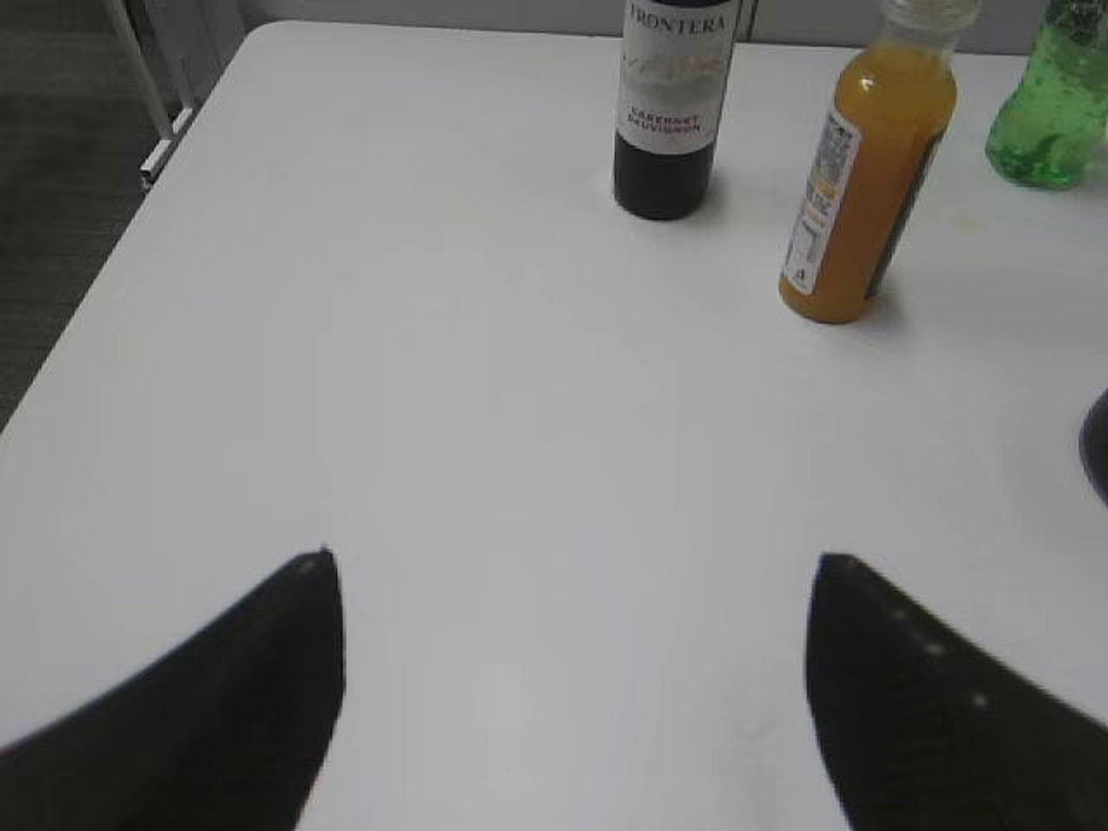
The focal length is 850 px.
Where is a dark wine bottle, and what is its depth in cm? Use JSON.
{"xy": [681, 103], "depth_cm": 47.5}
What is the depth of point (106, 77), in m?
2.010
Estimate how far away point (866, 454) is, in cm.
41.6
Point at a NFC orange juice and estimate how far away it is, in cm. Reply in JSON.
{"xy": [866, 172], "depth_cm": 40.3}
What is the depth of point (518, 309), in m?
0.488
